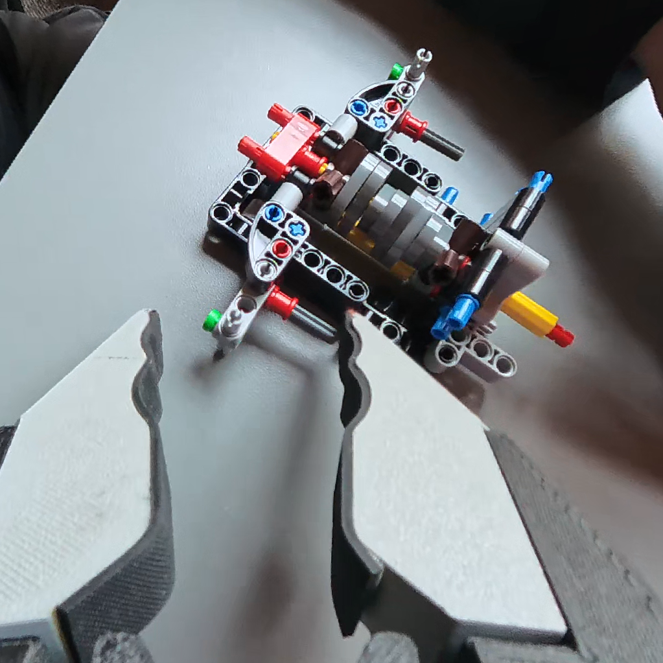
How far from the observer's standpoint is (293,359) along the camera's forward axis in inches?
6.43

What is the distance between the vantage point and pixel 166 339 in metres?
0.15

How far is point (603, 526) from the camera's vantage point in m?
0.17

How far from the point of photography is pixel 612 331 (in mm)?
197

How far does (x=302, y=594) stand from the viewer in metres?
0.14

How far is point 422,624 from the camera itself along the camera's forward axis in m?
0.07

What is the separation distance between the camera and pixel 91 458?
7.9 centimetres
